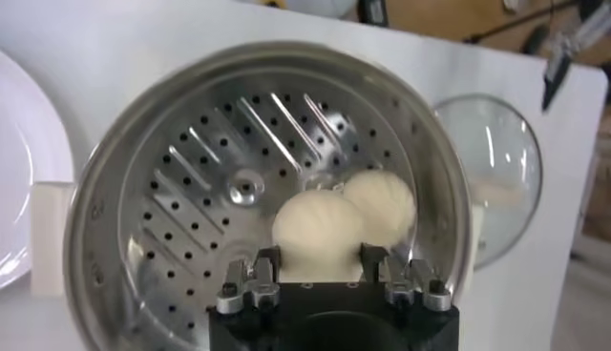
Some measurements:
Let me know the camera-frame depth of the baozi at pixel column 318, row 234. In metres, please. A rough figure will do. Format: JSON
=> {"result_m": 0.22}
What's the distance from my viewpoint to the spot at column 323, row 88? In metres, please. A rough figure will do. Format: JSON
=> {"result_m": 0.28}
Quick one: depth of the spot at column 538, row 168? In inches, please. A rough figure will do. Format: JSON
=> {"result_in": 21}
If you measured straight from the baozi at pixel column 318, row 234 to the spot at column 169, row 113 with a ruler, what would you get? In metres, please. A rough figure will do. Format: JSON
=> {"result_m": 0.16}
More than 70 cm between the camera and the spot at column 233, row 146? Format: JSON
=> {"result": false}
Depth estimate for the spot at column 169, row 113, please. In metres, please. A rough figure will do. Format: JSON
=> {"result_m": 0.26}
